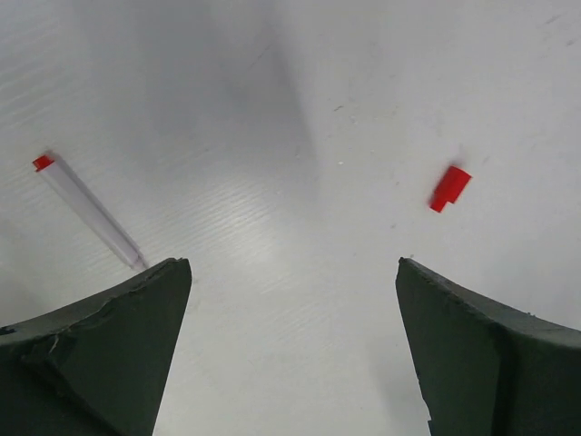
- distance from camera to the surface at column 516, row 334: 7.0 cm.
- the surface at column 50, row 323 z-depth: 7.7 cm.
- range to the surface at column 315, row 346: 28.6 cm.
- farther object (the surface at column 254, row 79 | the surface at column 511, row 245): The surface at column 511, row 245.
- the surface at column 172, row 180 camera range: 20.1 cm.
- depth of the surface at column 389, row 273: 27.9 cm.
- distance the surface at column 50, row 323 to the surface at column 172, row 180: 13.3 cm.
- line length the surface at column 389, row 273 to the surface at column 516, row 334: 21.2 cm.
